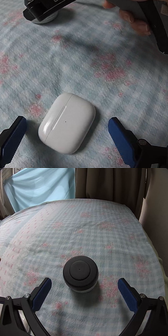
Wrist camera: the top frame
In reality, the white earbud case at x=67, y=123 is 1.9 inches wide.
